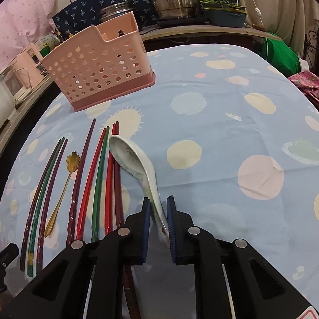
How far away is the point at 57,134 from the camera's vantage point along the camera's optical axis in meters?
0.252

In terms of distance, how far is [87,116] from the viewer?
247 mm

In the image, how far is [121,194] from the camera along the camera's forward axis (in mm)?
142

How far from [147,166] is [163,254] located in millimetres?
75

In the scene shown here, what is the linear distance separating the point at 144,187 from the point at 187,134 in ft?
0.239

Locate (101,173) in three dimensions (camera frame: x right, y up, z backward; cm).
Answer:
(-6.5, -1.6, -16.2)

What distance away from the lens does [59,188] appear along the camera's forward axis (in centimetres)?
17.0

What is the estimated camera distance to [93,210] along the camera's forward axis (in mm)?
136

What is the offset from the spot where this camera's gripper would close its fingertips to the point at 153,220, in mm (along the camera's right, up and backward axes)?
(-6, -8, 11)

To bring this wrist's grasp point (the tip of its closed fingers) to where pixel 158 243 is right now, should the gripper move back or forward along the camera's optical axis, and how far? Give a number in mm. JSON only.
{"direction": "back", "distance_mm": 19}

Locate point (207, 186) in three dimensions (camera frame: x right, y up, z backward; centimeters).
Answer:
(4.1, -2.3, -12.5)

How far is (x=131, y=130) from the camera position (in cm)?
18.8

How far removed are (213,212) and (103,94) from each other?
26.1 centimetres

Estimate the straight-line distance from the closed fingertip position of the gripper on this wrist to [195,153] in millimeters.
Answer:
60

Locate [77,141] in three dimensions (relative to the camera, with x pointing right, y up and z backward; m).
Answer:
(-0.129, 0.028, -0.213)

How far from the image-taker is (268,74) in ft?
0.670

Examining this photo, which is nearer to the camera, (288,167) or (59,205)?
(288,167)

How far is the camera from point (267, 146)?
128 mm

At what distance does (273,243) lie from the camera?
3.19 inches

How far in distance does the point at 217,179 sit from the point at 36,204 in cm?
24.7

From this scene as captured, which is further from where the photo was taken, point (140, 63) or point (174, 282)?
point (140, 63)

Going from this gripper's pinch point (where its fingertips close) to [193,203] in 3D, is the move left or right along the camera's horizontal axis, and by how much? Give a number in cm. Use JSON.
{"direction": "right", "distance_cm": 2.7}

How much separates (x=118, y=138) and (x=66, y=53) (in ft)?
0.648

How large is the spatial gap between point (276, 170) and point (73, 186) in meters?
0.225

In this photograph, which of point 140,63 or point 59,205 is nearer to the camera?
point 59,205

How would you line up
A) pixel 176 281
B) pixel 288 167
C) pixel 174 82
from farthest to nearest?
1. pixel 174 82
2. pixel 288 167
3. pixel 176 281

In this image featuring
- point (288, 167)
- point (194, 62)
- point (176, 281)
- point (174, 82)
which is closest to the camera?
point (176, 281)
